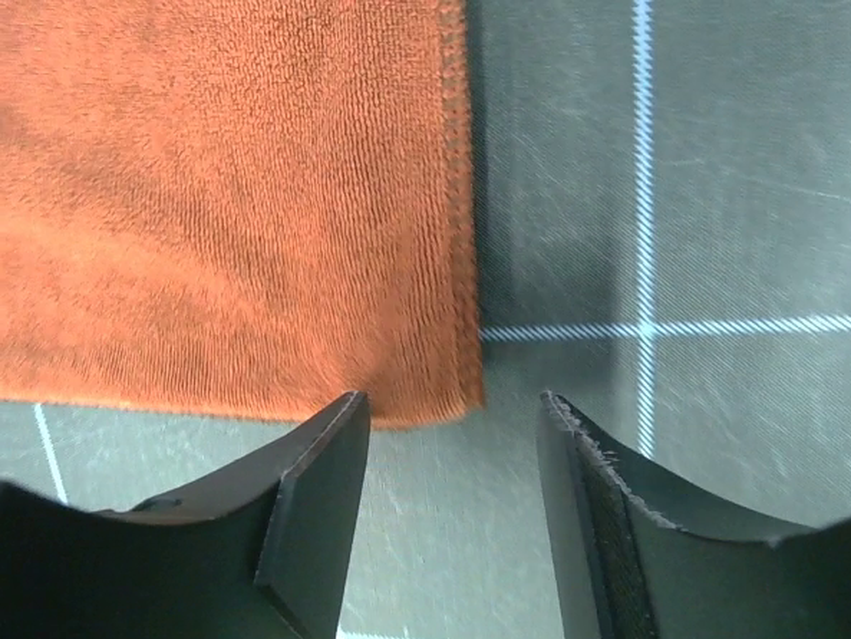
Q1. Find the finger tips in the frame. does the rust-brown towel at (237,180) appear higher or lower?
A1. The rust-brown towel at (237,180) is higher in the frame.

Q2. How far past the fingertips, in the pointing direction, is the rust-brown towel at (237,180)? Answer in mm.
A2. Close to 49 mm.

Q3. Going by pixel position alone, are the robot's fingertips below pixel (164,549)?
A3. No.

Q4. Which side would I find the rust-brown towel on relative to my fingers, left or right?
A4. Left, that's it.

